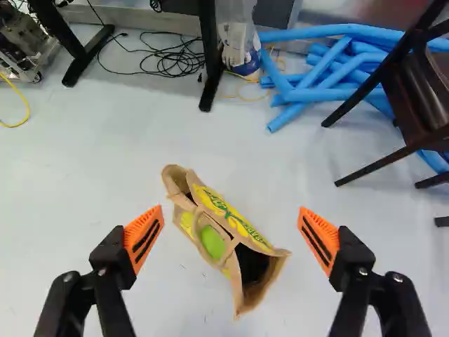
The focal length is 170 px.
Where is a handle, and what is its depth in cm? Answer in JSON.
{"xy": [229, 243], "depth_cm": 47.3}
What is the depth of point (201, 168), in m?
0.866
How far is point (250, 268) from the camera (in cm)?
67.5
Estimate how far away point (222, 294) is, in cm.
68.5
